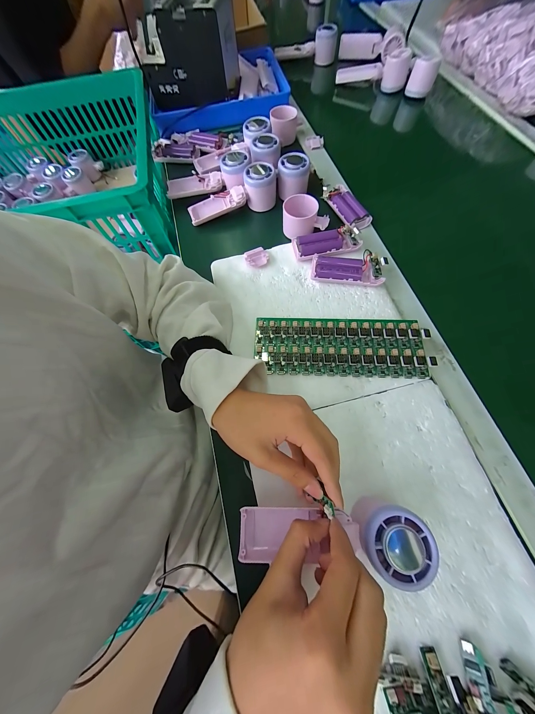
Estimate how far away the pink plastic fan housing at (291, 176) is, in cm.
40.7
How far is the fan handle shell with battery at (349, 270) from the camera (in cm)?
33.7
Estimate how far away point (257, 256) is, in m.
0.359
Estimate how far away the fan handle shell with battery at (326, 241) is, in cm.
36.0
